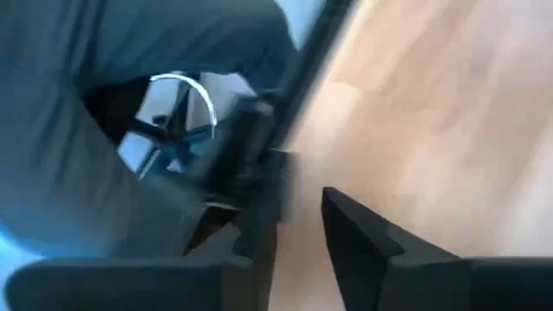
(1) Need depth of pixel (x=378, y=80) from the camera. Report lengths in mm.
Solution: 124
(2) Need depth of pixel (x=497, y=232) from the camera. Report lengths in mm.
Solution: 98
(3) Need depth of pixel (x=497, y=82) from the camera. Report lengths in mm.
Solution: 111
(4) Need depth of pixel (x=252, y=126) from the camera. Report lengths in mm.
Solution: 126
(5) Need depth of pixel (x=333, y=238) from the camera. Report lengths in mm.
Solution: 91
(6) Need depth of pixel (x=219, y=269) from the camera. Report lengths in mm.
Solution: 34
